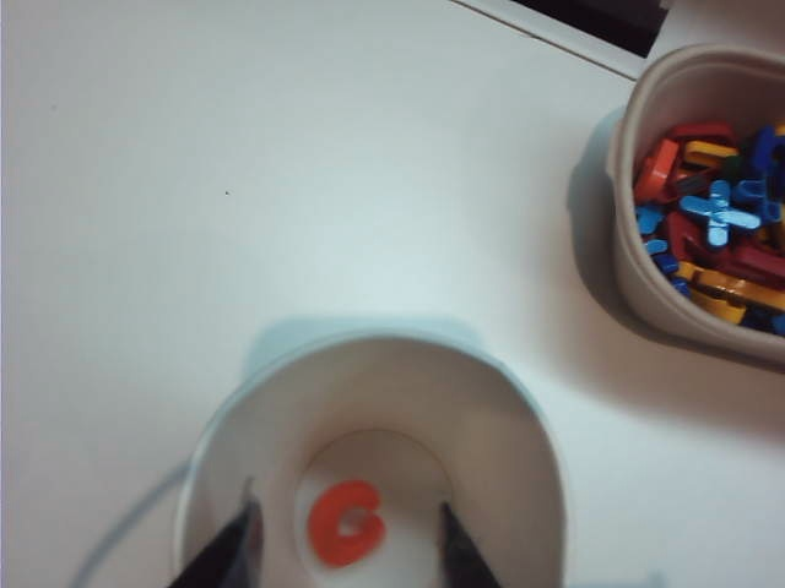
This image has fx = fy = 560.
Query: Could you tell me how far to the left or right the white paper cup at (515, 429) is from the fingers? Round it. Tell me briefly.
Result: Something like 3 cm right.
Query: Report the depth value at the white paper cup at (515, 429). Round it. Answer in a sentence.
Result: It's about 12 cm away.
